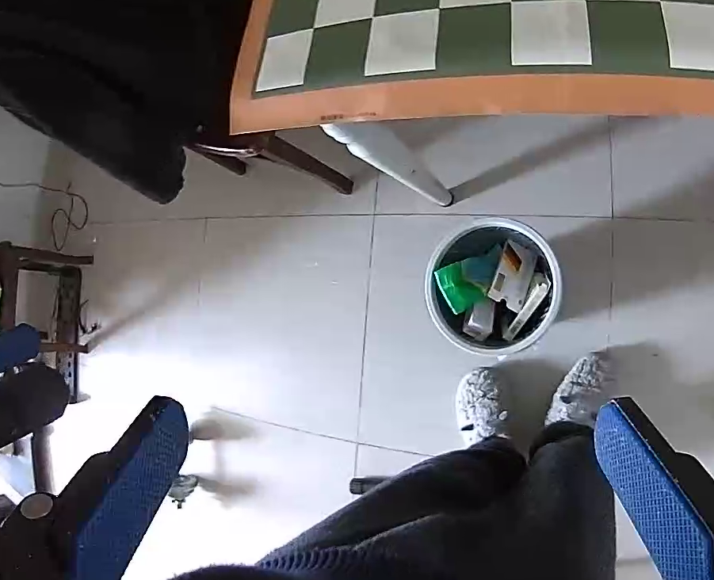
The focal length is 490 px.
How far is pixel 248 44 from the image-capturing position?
1.781 ft

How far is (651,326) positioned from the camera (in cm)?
92.3

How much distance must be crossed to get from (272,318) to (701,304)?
109.4 cm

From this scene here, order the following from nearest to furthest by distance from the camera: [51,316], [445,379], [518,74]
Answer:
1. [518,74]
2. [445,379]
3. [51,316]

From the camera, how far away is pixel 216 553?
140.5cm

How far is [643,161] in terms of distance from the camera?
3.108 feet

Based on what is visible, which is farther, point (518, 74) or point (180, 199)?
point (180, 199)

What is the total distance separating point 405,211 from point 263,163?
0.490 m

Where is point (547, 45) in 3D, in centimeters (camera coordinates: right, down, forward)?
(17.3, -22.2, 38.3)

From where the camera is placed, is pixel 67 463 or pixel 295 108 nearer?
pixel 295 108

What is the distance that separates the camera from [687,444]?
860 mm

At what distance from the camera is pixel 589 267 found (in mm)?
997

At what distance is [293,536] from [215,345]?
61.2 cm

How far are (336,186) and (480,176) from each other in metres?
0.359

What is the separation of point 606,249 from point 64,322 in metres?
2.010

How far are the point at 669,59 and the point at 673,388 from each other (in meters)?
0.810

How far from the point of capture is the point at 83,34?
0.787 m

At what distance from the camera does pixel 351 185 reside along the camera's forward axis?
1.264 meters

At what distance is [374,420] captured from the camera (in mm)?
1196

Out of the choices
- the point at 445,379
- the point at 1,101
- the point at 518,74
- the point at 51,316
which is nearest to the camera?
the point at 518,74

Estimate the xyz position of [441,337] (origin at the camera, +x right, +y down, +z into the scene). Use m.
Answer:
(0.196, 0.113, 1.136)

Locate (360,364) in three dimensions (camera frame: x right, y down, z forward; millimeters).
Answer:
(9, 188, 1224)
